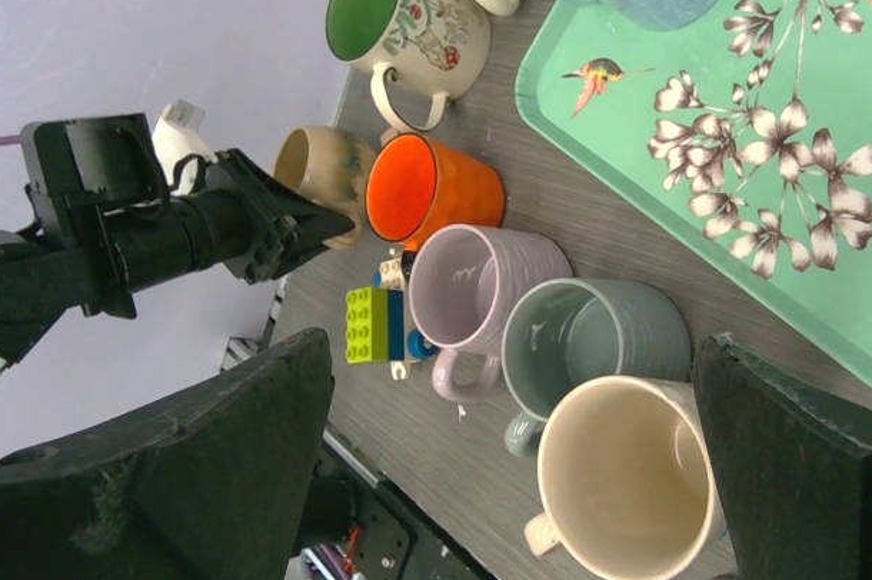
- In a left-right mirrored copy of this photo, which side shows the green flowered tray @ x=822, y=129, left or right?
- left
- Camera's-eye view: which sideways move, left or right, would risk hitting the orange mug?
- left
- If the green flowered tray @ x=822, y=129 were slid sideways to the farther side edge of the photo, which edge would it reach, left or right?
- left
